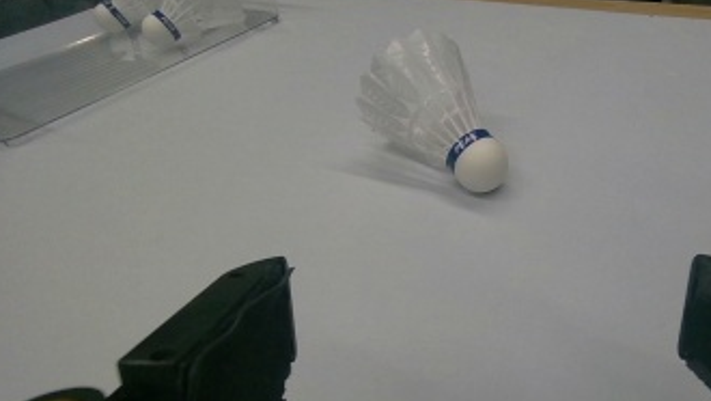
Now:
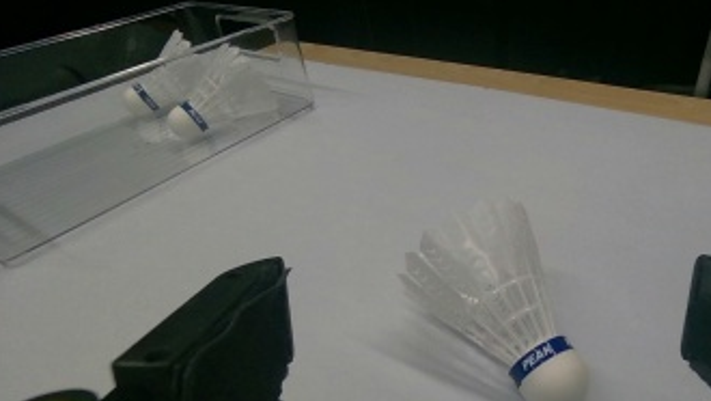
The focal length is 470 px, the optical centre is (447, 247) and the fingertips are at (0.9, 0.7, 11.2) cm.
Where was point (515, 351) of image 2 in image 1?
[449, 143]
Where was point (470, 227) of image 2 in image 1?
[409, 48]
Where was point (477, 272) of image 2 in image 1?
[417, 81]
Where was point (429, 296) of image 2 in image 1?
[381, 111]
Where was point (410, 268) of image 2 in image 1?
[364, 90]
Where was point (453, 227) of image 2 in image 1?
[396, 48]
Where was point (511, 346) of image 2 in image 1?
[446, 139]
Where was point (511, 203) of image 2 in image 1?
[445, 38]
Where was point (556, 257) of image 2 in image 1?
[493, 106]
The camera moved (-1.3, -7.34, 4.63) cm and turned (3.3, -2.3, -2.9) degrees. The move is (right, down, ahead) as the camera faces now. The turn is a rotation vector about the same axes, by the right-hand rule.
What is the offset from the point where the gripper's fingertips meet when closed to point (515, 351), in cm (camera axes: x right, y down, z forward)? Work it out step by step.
In image 1: (449, 143)
Lens distortion: small
Corrected for the turn = (449, 143) rotated by (-3.3, 2.3, 2.9) degrees = (472, 172)
Shift in y = 172 − 351 = -179 px
Pixels from centre = 172 − 247 = -75 px
Depth = (focal length × move down − pixels from centre × move ahead) / shift = (470 × (-7.34) − (-75) × 4.63) / (-179) = (-3449.8 − (-347.25)) / (-179) = -3102.55 / (-179) = 17.3 cm
Right of the camera = (x − centre x) × depth / focal length = (515 − 447) × 17.3 / 470 = 2.5 cm
Down from the camera = (y − centre y) × depth / focal length = (351 − 247) × 17.3 / 470 = 3.8 cm
From the fingertips = (right, down, depth) − fingertips = (2.5, 3.8, 17.3) − (0.9, 0.7, 11.2) = (1.6, 3.1, 6.1) cm
Would closing now pinch that exact spot? no
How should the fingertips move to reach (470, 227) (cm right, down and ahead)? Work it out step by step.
In image 1: (409, 48)
Lens distortion: small
Corrected for the turn = (409, 48) rotated by (-3.3, 2.3, 2.9) degrees = (438, 78)
Shift in y = 78 − 227 = -149 px
Pixels from centre = 78 − 247 = -169 px
Depth = (focal length × move down − pixels from centre × move ahead) / shift = (470 × (-7.34) − (-169) × 4.63) / (-149) = (-3449.8 − (-782.47)) / (-149) = -2667.33 / (-149) = 17.9 cm
Right of the camera = (x − centre x) × depth / focal length = (470 − 447) × 17.9 / 470 = 0.9 cm
Down from the camera = (y − centre y) × depth / focal length = (227 − 247) × 17.9 / 470 = -0.8 cm
From the fingertips = (right, down, depth) − fingertips = (0.9, -0.8, 17.9) − (0.9, 0.7, 11.2) = (0.0, -1.5, 6.7) cm
Would closing now pinch that exact spot? no
